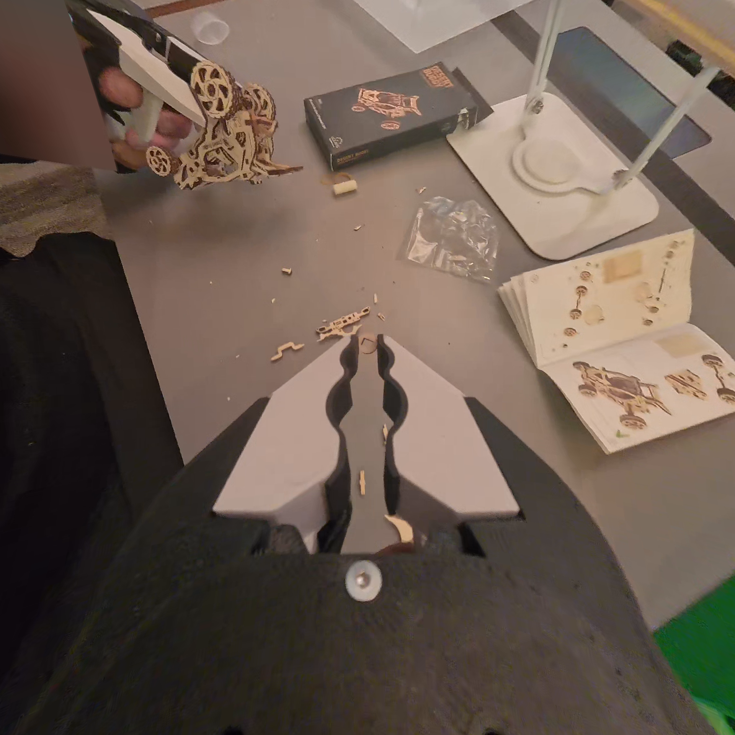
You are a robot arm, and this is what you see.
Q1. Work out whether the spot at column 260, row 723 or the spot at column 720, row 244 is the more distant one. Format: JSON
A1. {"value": "spot at column 720, row 244"}

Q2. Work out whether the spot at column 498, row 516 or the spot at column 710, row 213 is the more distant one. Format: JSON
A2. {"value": "spot at column 710, row 213"}

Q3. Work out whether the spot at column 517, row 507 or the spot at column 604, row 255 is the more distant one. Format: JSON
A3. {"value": "spot at column 604, row 255"}

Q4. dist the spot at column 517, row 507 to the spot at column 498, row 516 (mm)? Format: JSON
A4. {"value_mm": 5}

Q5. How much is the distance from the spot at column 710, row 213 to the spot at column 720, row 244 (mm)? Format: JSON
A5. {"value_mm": 42}

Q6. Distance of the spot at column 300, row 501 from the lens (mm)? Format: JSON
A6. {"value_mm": 65}

